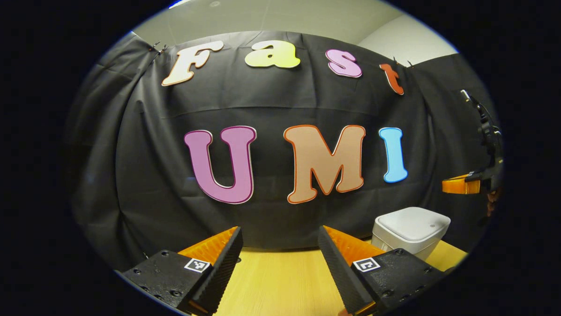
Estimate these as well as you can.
Q: distance between the black cloth wall at column 159, row 169 and the spot at pixel column 376, row 259?
70.7 cm
Let me know whether the black cloth wall at column 159, row 169 is farther from the camera than 20 cm. Return a boolean.
True
What is the distance between the camera and the spot at pixel column 248, row 98?
50.2 cm
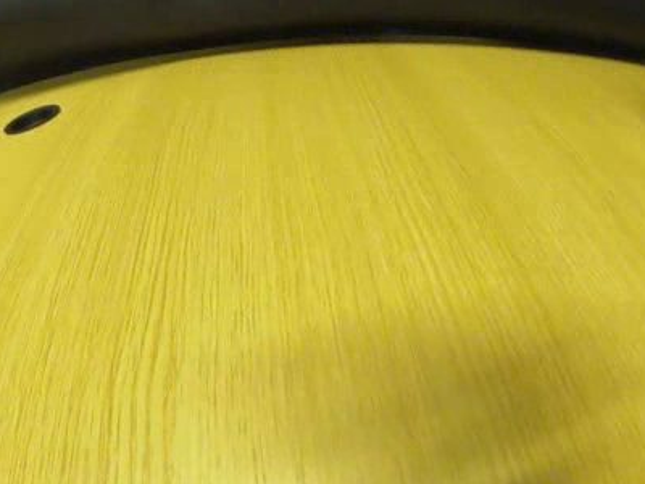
Q: distance between the spot at pixel column 286, row 136 and the wooden tabletop at column 265, row 299?
15.1 cm
Let me know whether the wooden tabletop at column 265, row 299 is farther from the camera than 9 cm. Return a boolean.
True
What is the distance between the camera and the spot at pixel column 360, row 168?
28.2 cm
